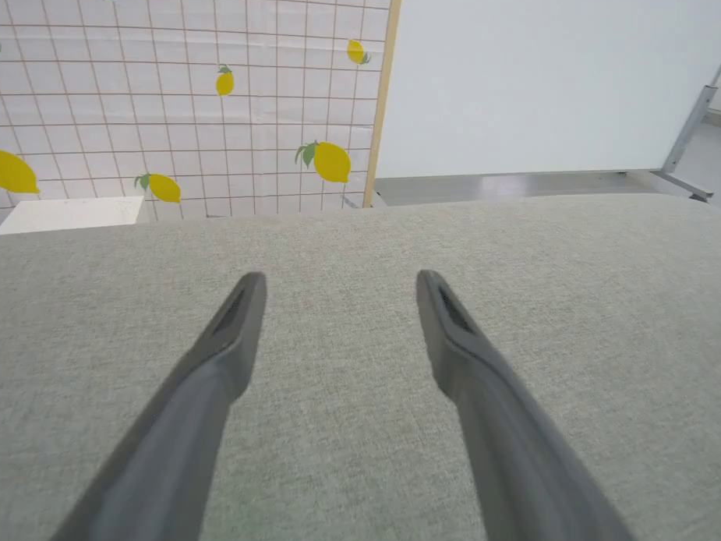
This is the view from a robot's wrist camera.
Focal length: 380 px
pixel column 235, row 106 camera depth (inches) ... 25.0
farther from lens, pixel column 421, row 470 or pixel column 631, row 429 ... pixel column 631, row 429
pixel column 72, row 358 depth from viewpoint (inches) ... 6.2
